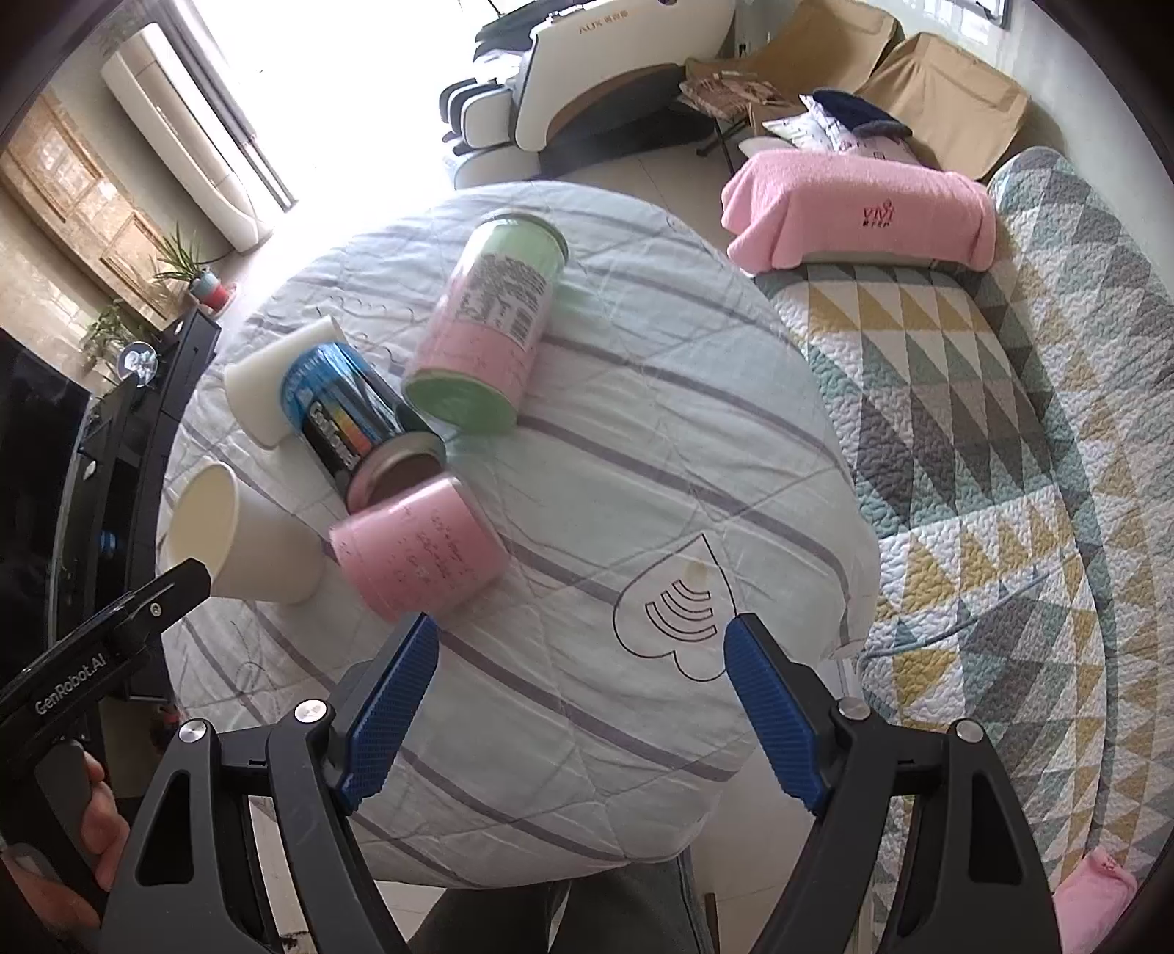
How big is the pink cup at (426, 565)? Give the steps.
Physical span ≈ 5.7 cm
Opposite edges: (392, 497), (448, 608)
Span in pixels = sqrt((448 - 392)^2 + (608 - 497)^2) = 124 px
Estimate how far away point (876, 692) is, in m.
0.499
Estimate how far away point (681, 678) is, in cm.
20.3
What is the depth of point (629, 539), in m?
0.229
